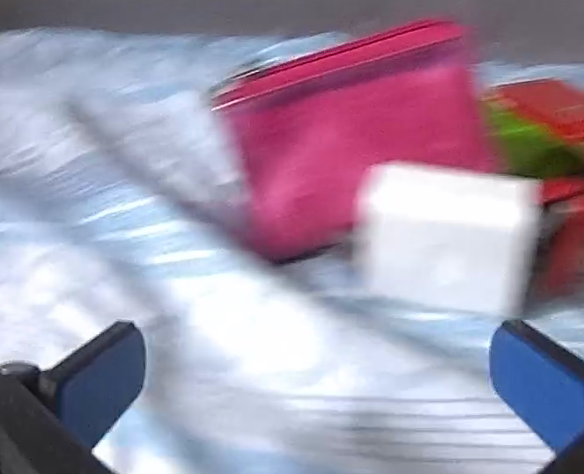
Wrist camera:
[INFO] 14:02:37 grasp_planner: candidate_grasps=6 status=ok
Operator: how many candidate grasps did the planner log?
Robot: 6 candidate grasps
Operator: Camera-to-point at (93, 101) range?
Robot: About 14.6 inches.
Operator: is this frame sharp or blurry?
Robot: It's blurry, looks like motion blur across most of the scene.
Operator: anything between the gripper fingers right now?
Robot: No, it isn't gripping anything.
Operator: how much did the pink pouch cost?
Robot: Can't tell from a photo.
Operator: Which is nearer to us in this shot, the point at (552, 307) or the point at (493, 25)?
Robot: The point at (552, 307).
